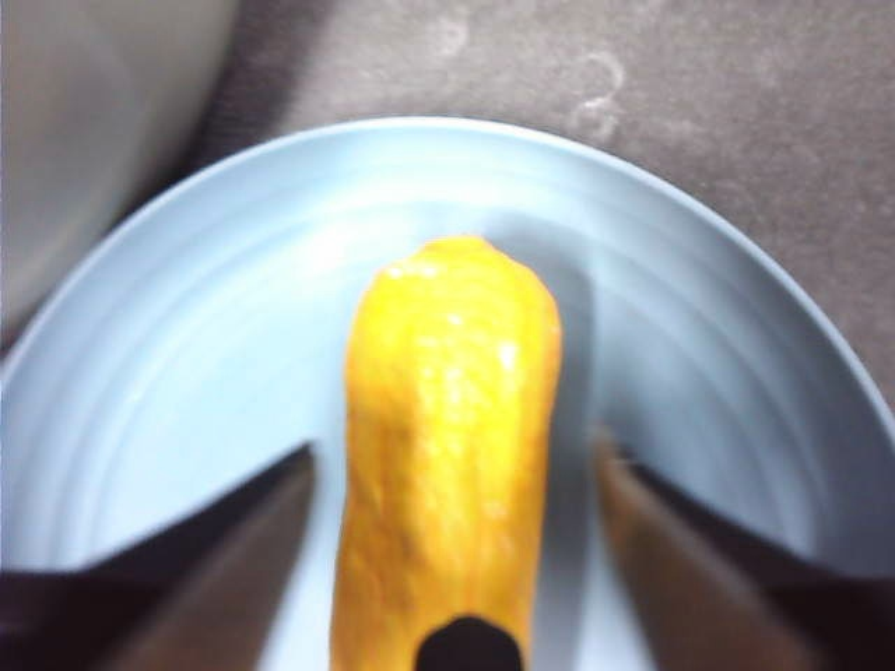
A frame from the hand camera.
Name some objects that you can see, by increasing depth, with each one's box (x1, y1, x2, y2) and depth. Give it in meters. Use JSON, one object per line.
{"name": "white bowl", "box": [3, 0, 238, 344], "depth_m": 0.129}
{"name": "light blue plate", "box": [3, 119, 895, 671], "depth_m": 0.160}

